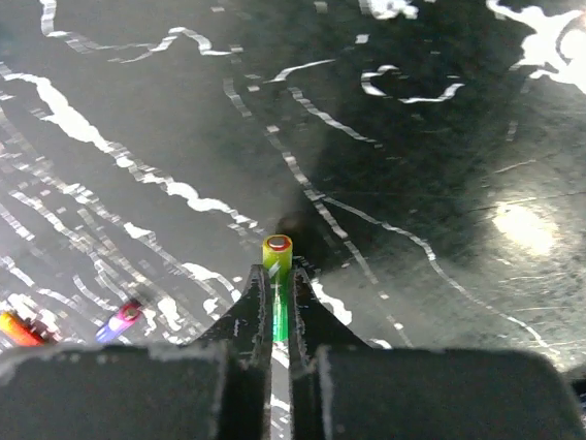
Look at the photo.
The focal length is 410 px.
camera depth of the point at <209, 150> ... 137 mm.
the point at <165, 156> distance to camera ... 146 mm.
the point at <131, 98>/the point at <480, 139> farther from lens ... The point at <131, 98>.
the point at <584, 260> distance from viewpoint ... 107 mm.
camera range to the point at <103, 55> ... 132 mm.
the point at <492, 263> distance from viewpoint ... 118 mm.
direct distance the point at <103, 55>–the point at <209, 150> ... 46 mm.
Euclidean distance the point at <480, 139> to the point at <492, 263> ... 39 mm.
